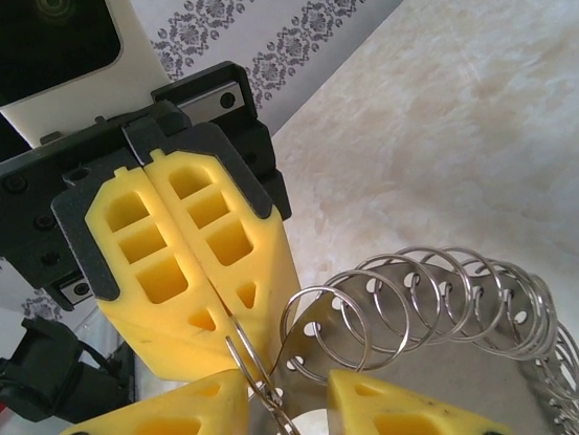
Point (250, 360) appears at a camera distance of 9.3 cm.
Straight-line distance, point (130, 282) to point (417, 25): 63.8 cm.
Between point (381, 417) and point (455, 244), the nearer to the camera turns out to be point (381, 417).
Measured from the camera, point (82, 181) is 11.6 cm away.
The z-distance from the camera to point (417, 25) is 61.5 cm.
